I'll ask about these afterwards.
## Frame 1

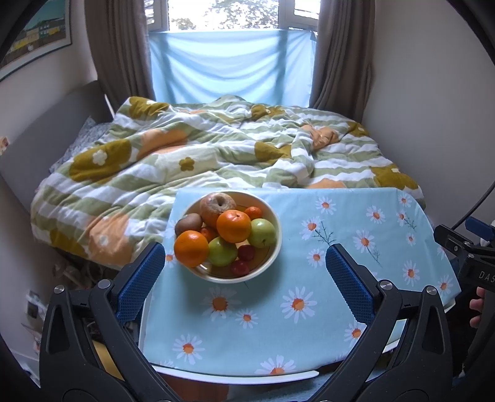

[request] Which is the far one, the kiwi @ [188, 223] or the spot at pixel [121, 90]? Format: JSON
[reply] {"estimate": "spot at pixel [121, 90]"}
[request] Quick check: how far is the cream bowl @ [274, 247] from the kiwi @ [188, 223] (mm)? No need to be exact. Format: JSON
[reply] {"estimate_mm": 157}
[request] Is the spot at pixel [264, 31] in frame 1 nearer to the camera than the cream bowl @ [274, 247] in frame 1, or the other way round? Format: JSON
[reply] {"estimate": "cream bowl @ [274, 247] in frame 1"}
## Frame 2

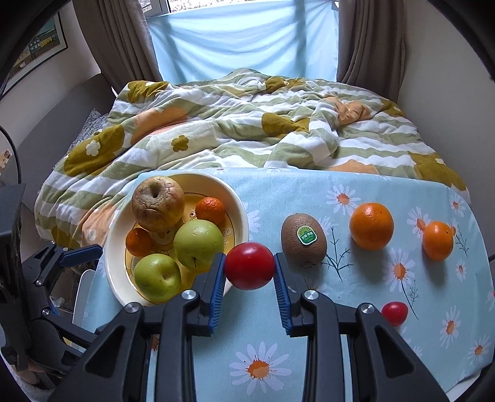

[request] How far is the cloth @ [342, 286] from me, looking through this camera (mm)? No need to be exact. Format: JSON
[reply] {"estimate_mm": 186}
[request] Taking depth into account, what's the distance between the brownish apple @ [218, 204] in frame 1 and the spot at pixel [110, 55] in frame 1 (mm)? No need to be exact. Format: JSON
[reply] {"estimate_mm": 1476}
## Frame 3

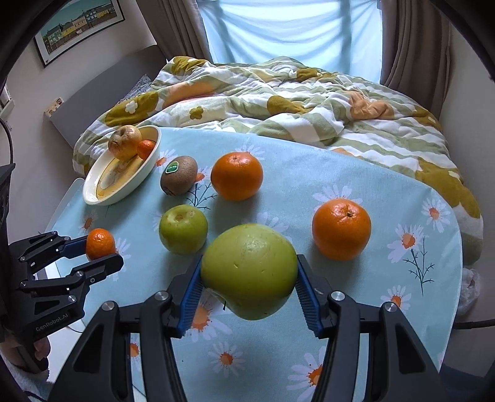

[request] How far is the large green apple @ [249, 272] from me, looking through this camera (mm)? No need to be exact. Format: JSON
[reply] {"estimate_mm": 83}
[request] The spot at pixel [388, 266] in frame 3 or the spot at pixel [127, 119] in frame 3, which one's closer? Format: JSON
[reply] {"estimate": "spot at pixel [388, 266] in frame 3"}
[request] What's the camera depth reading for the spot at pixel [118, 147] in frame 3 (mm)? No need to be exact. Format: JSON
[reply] {"estimate_mm": 278}
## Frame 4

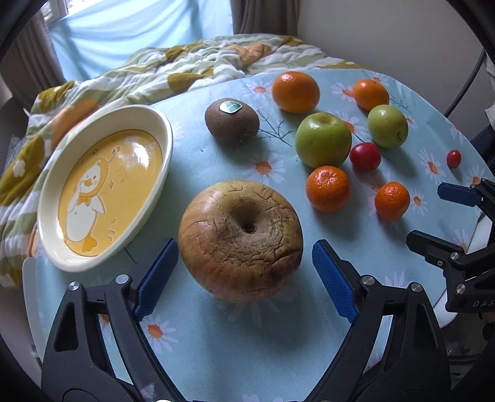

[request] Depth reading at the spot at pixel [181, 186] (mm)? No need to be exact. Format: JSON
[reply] {"estimate_mm": 171}
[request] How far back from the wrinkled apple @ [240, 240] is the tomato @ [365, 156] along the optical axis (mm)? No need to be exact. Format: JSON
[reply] {"estimate_mm": 71}
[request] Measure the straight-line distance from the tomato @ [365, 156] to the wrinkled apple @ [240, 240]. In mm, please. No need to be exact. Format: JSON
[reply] {"estimate_mm": 149}
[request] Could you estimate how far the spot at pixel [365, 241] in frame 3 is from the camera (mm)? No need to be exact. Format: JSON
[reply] {"estimate_mm": 140}
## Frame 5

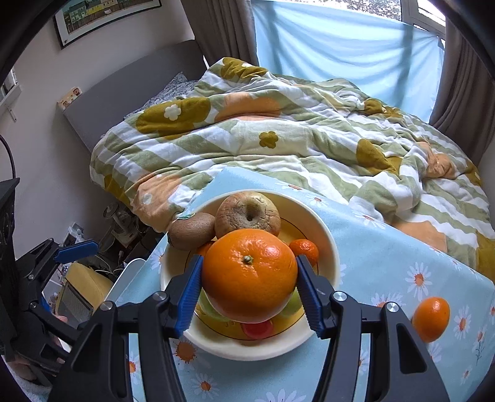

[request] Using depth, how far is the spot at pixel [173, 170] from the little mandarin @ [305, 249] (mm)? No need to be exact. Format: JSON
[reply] {"estimate_mm": 592}
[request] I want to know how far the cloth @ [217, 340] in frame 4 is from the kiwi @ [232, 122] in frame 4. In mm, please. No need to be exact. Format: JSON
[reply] {"estimate_mm": 182}
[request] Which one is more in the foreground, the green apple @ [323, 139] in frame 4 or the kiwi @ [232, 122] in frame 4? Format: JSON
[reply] {"estimate": "green apple"}
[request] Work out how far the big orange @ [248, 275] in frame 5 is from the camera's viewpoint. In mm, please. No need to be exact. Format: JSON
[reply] {"estimate_mm": 90}
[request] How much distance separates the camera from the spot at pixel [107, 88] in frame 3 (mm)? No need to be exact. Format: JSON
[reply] {"estimate_mm": 857}
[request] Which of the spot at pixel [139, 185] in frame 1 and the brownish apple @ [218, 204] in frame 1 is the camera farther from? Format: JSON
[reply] {"estimate": "spot at pixel [139, 185] in frame 1"}
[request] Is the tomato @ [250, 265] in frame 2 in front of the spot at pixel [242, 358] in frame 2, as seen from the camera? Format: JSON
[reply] {"estimate": true}
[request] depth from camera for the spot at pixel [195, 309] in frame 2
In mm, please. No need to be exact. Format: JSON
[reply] {"estimate_mm": 71}
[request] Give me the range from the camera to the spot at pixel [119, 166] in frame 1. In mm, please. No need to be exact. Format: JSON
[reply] {"estimate_mm": 736}
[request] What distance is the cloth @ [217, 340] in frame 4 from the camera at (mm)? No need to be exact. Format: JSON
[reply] {"estimate_mm": 105}
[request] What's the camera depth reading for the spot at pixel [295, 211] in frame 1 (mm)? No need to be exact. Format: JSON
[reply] {"estimate_mm": 418}
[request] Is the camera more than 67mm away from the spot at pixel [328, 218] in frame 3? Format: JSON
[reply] {"estimate": true}
